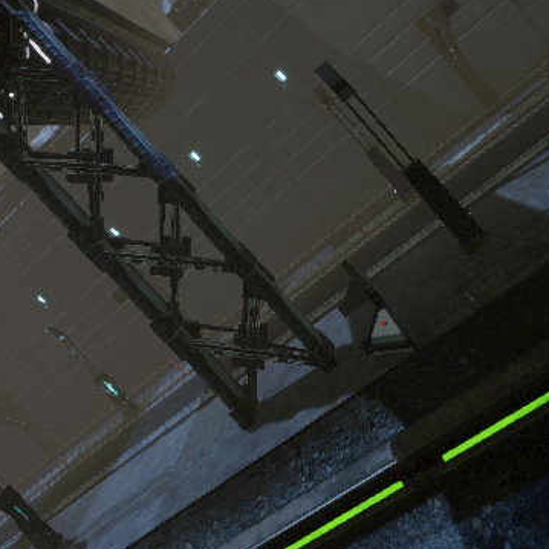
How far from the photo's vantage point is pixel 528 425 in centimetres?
837

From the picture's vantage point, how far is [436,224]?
15211 millimetres

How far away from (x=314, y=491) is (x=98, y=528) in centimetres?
842

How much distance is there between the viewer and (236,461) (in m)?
11.9

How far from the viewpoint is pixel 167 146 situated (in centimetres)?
2360

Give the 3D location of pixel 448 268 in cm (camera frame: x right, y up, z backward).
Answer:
(405, 22, -1228)

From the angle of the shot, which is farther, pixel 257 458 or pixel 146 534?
pixel 146 534

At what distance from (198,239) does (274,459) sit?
15.6 metres

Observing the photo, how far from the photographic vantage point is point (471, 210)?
14161 mm

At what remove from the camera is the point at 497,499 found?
7.94m

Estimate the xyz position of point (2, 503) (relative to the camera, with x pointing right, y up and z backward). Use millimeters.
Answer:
(-8575, -7126, -15150)

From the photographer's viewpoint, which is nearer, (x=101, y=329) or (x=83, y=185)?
(x=83, y=185)

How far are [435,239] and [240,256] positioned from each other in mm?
5989

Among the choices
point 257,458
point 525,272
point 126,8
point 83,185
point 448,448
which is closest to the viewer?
point 448,448

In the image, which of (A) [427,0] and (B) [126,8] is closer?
(A) [427,0]

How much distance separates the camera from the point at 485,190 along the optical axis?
14630mm

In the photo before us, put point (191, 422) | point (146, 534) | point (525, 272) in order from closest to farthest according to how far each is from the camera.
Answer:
1. point (525, 272)
2. point (146, 534)
3. point (191, 422)

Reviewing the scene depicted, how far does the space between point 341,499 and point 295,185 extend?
56.9 feet

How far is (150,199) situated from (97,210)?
12.9 m

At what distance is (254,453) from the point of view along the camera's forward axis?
38.1ft

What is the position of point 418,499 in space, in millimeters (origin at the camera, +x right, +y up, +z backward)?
(2299, -3657, -8899)

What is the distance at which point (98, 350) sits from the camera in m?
27.3

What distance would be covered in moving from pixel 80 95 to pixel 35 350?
21.4m
